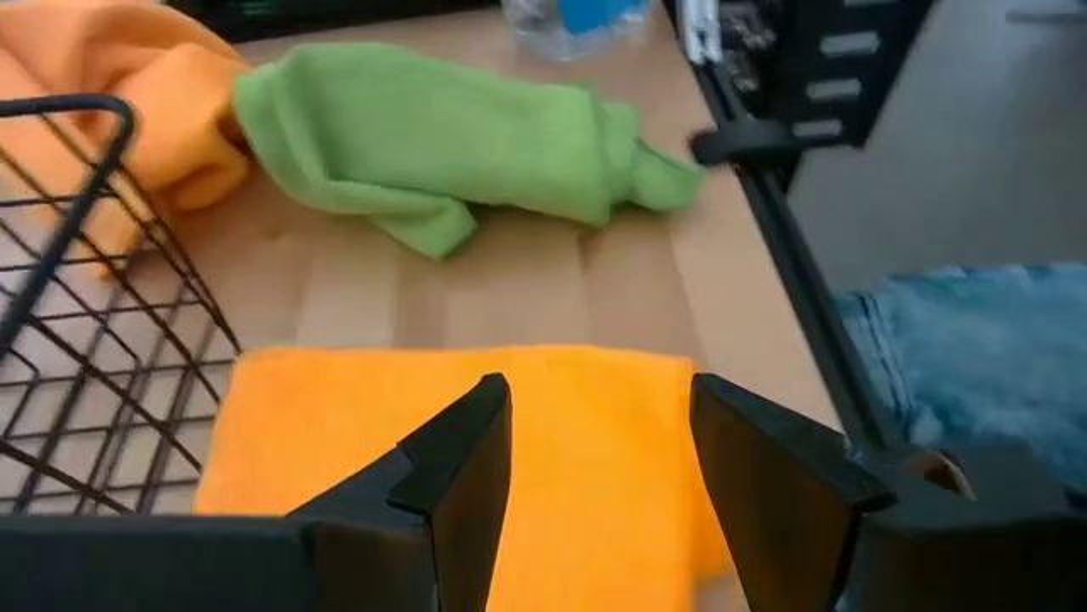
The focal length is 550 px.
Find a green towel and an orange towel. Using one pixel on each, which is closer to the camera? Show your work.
Green towel: at (394, 135), depth: about 26.3 cm
Orange towel: at (613, 538), depth: about 17.5 cm
Comparison: 17.5 < 26.3
Closer: orange towel
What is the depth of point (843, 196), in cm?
139.1
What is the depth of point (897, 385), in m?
0.405
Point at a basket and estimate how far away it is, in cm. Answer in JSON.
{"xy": [119, 342], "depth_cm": 26.9}
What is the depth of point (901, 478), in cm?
6.4
